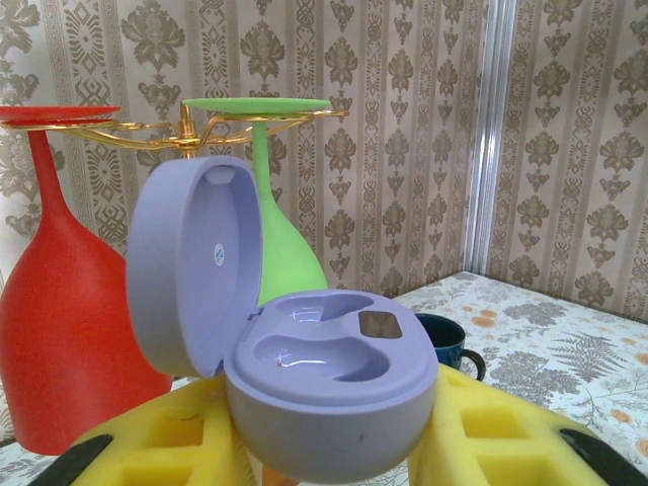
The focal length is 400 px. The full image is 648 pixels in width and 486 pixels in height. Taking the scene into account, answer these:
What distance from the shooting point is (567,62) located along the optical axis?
761mm

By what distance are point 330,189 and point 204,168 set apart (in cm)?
59.7

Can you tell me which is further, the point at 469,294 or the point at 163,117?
the point at 469,294

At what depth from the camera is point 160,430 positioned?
65 millimetres

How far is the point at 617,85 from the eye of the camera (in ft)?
2.33

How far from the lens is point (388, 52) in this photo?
675 millimetres

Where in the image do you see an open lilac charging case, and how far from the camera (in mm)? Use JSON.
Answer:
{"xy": [335, 370], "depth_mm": 74}

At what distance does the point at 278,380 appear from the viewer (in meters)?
0.06

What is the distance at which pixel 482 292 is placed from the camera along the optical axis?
0.83 meters

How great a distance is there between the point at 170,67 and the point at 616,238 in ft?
2.67

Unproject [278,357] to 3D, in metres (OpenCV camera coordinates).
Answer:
(-0.009, 0.022, 0.075)

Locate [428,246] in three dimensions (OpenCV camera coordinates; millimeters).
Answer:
(223, 6, 871)

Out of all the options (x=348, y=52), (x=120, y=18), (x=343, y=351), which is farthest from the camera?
(x=348, y=52)

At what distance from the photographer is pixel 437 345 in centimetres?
52.4

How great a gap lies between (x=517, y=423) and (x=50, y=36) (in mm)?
501

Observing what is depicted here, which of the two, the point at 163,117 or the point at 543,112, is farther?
the point at 543,112

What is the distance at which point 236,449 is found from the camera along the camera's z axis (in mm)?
65

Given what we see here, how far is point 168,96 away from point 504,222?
29.98 inches
